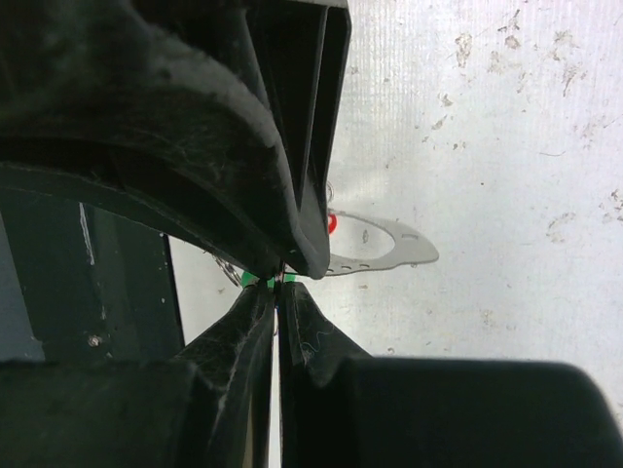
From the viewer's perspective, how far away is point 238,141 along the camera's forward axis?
63 millimetres

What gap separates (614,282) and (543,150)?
0.123 m

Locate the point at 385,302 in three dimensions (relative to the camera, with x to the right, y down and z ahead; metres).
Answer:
(0.060, 0.056, 0.349)

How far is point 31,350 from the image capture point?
0.365 m

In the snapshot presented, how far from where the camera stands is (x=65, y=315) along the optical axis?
0.354 m

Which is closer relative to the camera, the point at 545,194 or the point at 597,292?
the point at 545,194

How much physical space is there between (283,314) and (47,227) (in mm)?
310

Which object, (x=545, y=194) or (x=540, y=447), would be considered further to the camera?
(x=545, y=194)

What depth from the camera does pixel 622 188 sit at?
32.2cm

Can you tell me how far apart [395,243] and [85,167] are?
0.286m

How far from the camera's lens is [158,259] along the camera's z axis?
34.0 centimetres

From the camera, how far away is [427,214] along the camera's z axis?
1.075 feet

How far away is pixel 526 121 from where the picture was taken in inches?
12.13

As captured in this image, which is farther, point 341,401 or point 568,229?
point 568,229

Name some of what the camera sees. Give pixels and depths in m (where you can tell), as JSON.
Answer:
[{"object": "green tag", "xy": [249, 278]}, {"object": "silver key", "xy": [385, 249], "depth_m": 0.336}]

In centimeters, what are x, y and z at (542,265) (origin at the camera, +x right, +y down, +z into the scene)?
(17.9, 2.5, 33.9)

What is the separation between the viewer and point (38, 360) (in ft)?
1.208

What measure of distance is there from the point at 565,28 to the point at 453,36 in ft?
0.240
